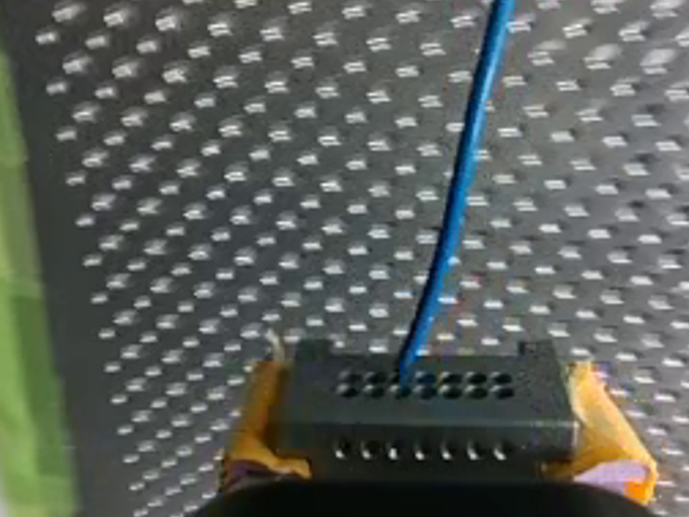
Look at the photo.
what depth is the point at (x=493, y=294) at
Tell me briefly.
Depth: 353 mm.
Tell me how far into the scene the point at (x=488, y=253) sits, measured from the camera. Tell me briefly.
I'd estimate 343 mm.
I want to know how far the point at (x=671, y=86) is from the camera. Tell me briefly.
It's roughly 296 mm from the lens.
